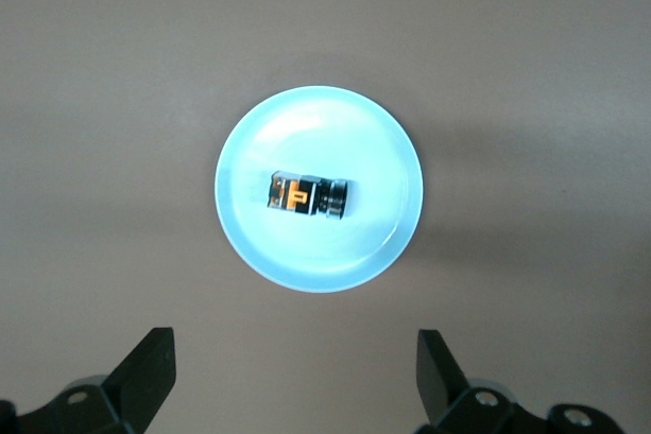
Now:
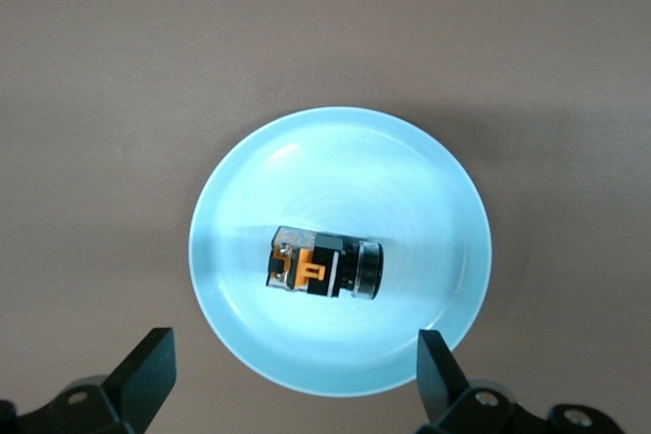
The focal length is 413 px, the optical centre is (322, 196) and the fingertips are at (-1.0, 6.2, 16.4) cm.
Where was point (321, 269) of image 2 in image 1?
[304, 195]
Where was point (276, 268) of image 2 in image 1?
[274, 195]
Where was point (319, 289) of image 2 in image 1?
[302, 209]
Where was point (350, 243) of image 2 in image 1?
[326, 181]
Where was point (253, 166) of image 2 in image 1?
[260, 127]
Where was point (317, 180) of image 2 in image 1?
[304, 138]
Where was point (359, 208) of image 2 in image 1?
[333, 158]
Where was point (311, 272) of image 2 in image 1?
[298, 197]
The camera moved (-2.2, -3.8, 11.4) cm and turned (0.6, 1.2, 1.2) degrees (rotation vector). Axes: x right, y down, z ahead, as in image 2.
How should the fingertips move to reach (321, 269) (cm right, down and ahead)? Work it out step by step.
In image 1: (304, 195)
Lens distortion: small
Corrected for the turn = (304, 195) rotated by (-0.6, -1.2, -1.2) degrees = (295, 200)
Shift in y = 200 − 269 = -69 px
Pixels from centre = 200 − 196 = 4 px
Depth = (focal length × move down − pixels from centre × move ahead) / shift = (413 × (-3.8) − 4 × 11.4) / (-69) = (-1569.4 − 45.6) / (-69) = -1615 / (-69) = 23.4 cm
Right of the camera = (x − centre x) × depth / focal length = (321 − 322) × 23.4 / 413 = -0.1 cm
Down from the camera = (y − centre y) × depth / focal length = (269 − 196) × 23.4 / 413 = 4.1 cm
From the fingertips = (right, down, depth) − fingertips = (-0.1, 4.1, 23.4) − (-1.0, 6.2, 16.4) = (0.9, -2.1, 7.0) cm
Between the fingers? no
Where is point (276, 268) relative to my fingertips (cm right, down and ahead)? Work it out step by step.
In image 1: (274, 195)
Lens distortion: small
Corrected for the turn = (274, 195) rotated by (-0.6, -1.2, -1.2) degrees = (265, 200)
Shift in y = 200 − 268 = -68 px
Pixels from centre = 200 − 196 = 4 px
Depth = (focal length × move down − pixels from centre × move ahead) / shift = (413 × (-3.8) − 4 × 11.4) / (-68) = (-1569.4 − 45.6) / (-68) = -1615 / (-68) = 23.8 cm
Right of the camera = (x − centre x) × depth / focal length = (276 − 322) × 23.8 / 413 = -2.7 cm
Down from the camera = (y − centre y) × depth / focal length = (268 − 196) × 23.8 / 413 = 4.1 cm
From the fingertips = (right, down, depth) − fingertips = (-2.7, 4.1, 23.8) − (-1.0, 6.2, 16.4) = (-1.7, -2.1, 7.4) cm
Between the fingers? no
